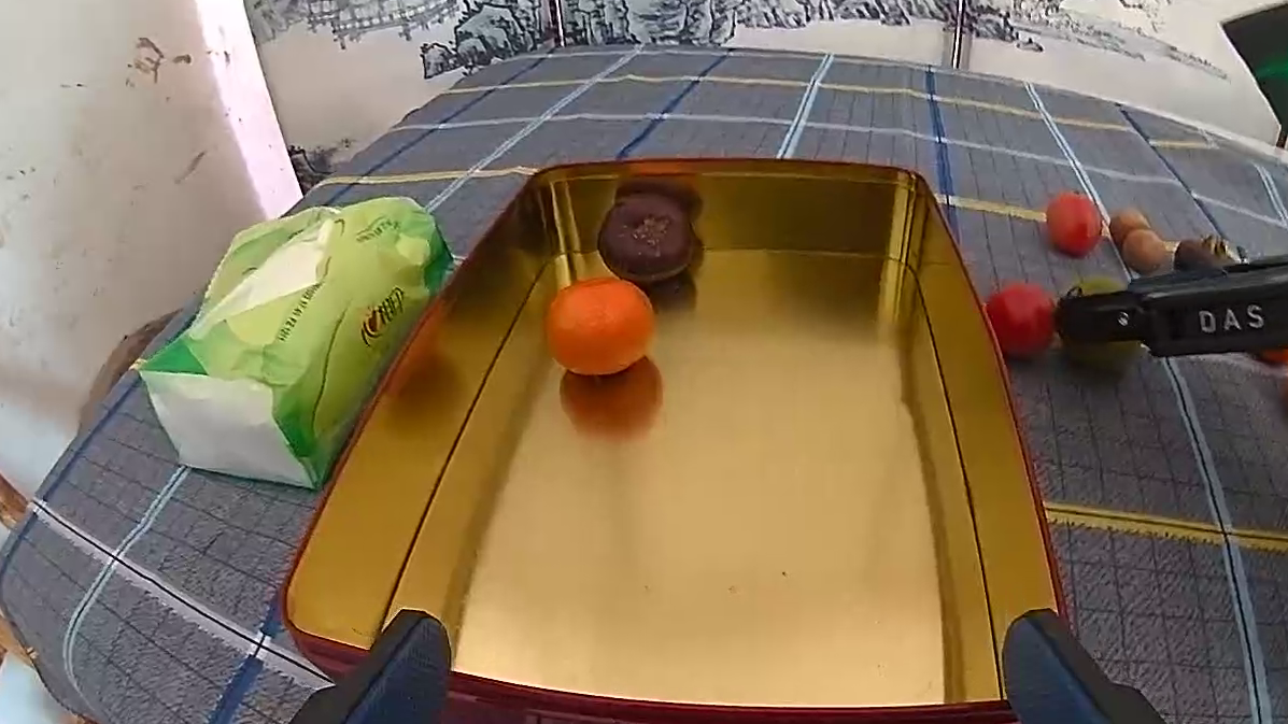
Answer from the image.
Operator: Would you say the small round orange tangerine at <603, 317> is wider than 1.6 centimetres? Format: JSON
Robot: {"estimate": true}
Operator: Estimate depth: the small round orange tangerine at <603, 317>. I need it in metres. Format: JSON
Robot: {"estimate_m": 0.224}
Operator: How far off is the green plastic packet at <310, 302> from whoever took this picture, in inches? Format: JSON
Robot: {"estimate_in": 7.8}
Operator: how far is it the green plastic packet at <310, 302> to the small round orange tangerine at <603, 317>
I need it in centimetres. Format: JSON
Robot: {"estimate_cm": 10.8}
